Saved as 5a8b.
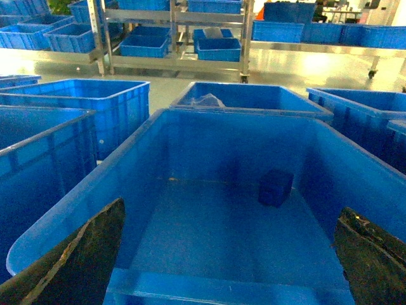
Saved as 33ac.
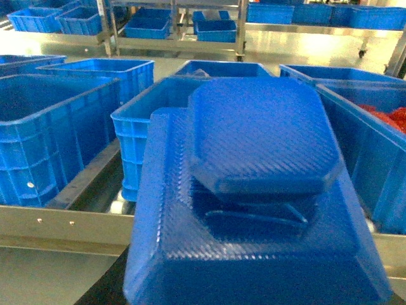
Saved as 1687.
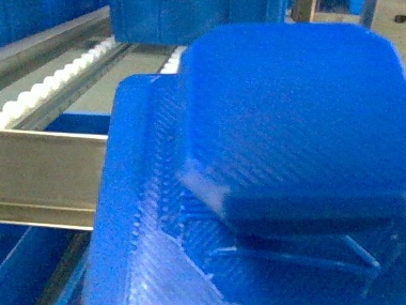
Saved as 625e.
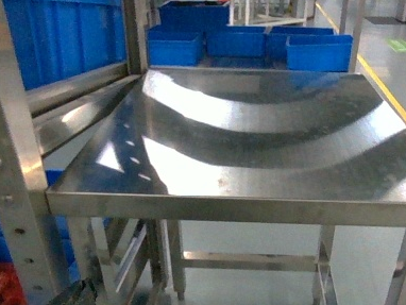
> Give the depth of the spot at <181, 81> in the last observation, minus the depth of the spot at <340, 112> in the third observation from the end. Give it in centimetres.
44.0
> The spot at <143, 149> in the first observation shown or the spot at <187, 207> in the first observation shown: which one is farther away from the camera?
spot at <187, 207> in the first observation shown
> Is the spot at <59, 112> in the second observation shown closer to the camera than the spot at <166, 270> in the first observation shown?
no
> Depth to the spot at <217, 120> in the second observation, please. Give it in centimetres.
7.5
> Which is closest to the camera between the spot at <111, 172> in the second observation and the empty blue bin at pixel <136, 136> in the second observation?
empty blue bin at pixel <136, 136> in the second observation
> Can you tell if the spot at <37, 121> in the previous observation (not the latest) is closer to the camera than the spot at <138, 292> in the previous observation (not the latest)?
no
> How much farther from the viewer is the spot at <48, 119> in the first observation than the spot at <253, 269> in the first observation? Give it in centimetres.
13.9
